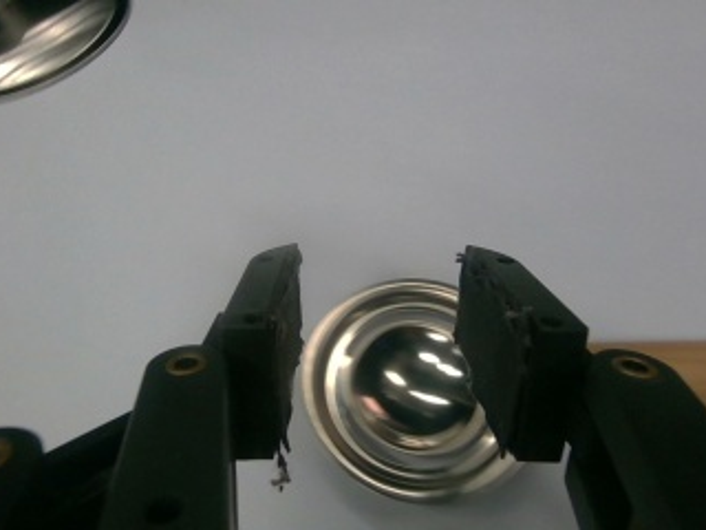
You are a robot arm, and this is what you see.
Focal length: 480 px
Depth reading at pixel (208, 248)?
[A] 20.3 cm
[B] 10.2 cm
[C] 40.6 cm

A

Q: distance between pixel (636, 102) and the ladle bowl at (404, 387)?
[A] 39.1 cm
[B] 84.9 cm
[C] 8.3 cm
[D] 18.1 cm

D

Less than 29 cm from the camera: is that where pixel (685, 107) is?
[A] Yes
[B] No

A

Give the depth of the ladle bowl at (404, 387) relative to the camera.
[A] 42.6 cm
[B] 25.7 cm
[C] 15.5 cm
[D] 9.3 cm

C

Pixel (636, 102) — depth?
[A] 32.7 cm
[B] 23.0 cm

B

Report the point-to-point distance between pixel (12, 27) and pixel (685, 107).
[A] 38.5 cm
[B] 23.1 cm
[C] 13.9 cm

A

